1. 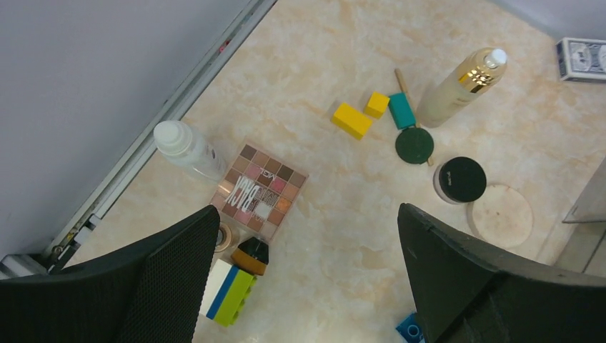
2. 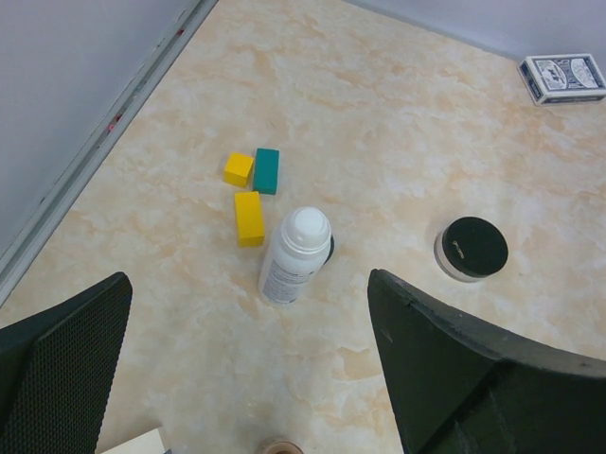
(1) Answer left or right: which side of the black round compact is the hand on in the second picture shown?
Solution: left
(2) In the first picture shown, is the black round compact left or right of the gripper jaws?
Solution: right
